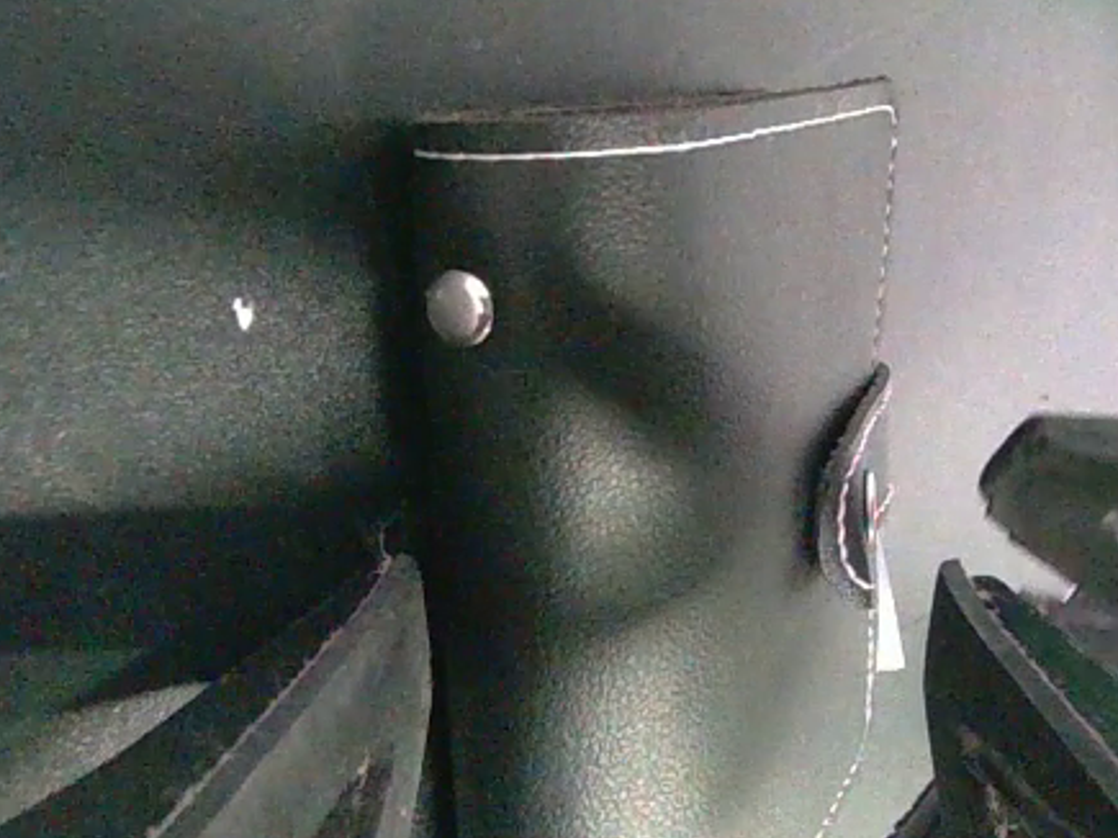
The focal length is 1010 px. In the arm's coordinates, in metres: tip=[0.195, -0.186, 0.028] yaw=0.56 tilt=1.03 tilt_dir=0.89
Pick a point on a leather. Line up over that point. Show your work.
Leather: pixel (646, 425)
Going straight down, the gripper lands at: (647, 617)
Offset right in the picture ≈ -0.001 m
Offset up in the picture ≈ 0.019 m
Picture right, in the arm's axes = (cos(yaw), sin(yaw)) = (cos(0.56), sin(0.56)) = (0.847, 0.531)
Picture up, in the arm's axes = (-sin(yaw), cos(yaw)) = (-0.531, 0.847)
Move = offset right × picture right + offset up × picture up = -0.001 × (0.847, 0.531) + 0.019 × (-0.531, 0.847) = (-0.011, 0.016) m
Goal = tip + move = (0.195, -0.186) + (-0.011, 0.016) = (0.184, -0.170) m
Length of the move = √((-0.011)² + 0.016²) = 0.019 m
Lined up already (within 0.02 m)? 0.019 < 0.02, so yes
